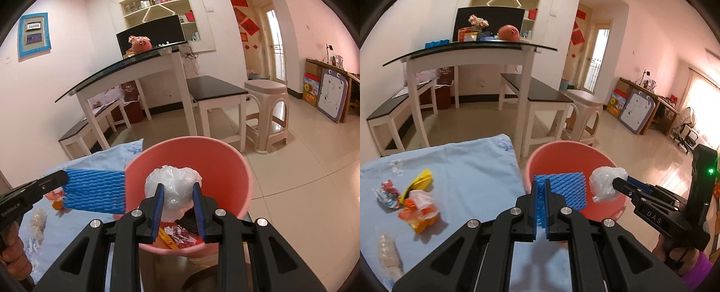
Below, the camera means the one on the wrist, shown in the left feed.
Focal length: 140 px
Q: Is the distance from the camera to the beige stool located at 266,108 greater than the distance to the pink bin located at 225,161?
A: Yes
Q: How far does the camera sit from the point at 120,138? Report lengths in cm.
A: About 161.1 cm.
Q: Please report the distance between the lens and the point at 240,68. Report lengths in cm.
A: The point at 240,68 sits about 145.5 cm away.
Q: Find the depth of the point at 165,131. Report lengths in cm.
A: The camera is 146.7 cm from the point at 165,131.
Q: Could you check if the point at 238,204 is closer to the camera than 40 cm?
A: Yes
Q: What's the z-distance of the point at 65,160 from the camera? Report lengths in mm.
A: The point at 65,160 sits about 968 mm away.
